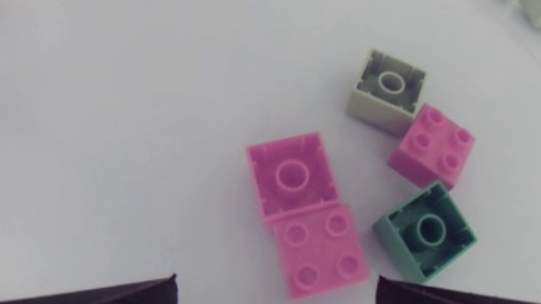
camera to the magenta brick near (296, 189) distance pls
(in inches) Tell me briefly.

Along the camera's viewing axis, the magenta brick near (296, 189) is 5.1 in out.

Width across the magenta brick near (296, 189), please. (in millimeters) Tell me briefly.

A gripper closing on the magenta brick near (296, 189) needs an opening of about 31 mm.

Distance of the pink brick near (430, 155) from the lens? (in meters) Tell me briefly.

Seen from the camera, the pink brick near (430, 155) lies at a depth of 0.139 m.

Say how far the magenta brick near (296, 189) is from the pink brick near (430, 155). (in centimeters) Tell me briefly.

The magenta brick near (296, 189) and the pink brick near (430, 155) are 6.4 cm apart.

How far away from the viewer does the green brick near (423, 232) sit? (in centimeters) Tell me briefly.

In camera coordinates, the green brick near (423, 232) has a depth of 13.5 cm.

